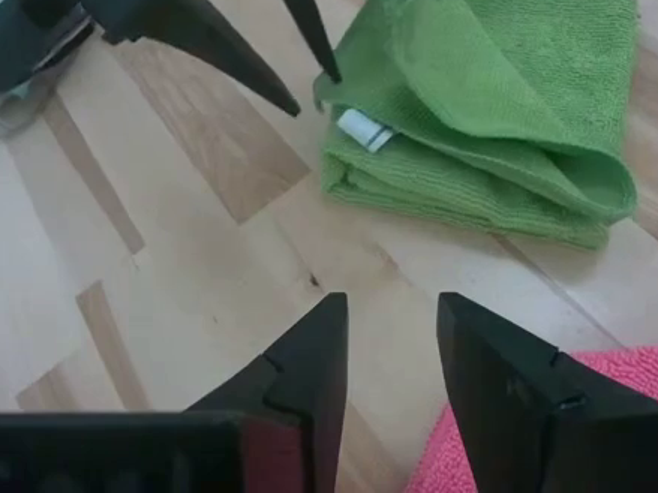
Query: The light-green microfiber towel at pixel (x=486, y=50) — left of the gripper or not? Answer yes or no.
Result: no
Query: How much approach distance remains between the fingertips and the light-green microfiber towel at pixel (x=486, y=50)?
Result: approximately 132 mm
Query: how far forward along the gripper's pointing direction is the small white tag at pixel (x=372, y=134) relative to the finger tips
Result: approximately 105 mm
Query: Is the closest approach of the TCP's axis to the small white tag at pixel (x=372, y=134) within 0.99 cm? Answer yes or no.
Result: no
